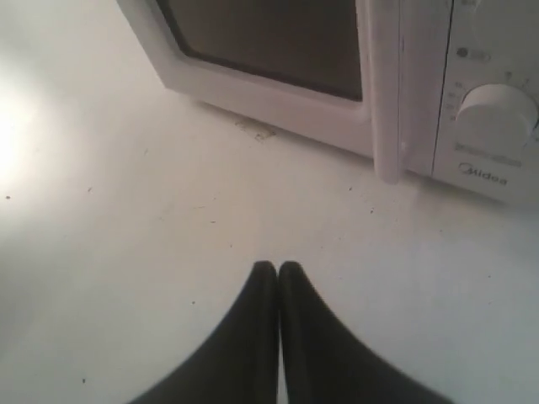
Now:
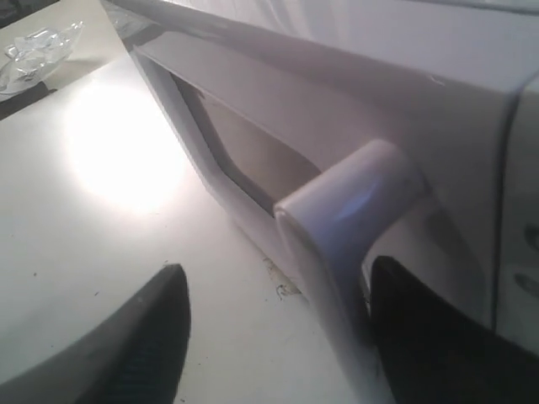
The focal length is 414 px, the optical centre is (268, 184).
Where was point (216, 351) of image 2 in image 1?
[231, 183]
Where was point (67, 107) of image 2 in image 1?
out of view
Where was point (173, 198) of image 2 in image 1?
[134, 105]
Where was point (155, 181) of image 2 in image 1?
[107, 98]
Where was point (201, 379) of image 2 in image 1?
[228, 200]
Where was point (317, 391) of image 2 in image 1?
[313, 177]
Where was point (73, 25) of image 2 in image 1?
out of view
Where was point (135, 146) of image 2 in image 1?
[66, 77]
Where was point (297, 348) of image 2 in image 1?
[290, 162]
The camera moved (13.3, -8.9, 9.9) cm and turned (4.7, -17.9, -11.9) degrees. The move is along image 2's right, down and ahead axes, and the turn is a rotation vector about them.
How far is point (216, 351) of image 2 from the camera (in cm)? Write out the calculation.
Same point in image 1: (231, 183)
Lens distortion: small
With the camera's turn undone = (231, 183) rotated by (-4.7, 17.9, 11.9) degrees = (359, 223)
Disparity in x = 359 - 216 = 143 px
Pixels from centre = 359 - 268 = 91 px
Depth = (focal length * move right - pixels from centre * move ahead) / disparity = (414 * 13.3 - 91 * 9.9) / 143 = (5506.2 - 900.9) / 143 = 4605.3 / 143 = 32.2 cm
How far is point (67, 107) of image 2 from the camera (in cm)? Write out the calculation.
Same point in image 1: out of view, so can't triangulate
Depth by eye: about 80.4 cm
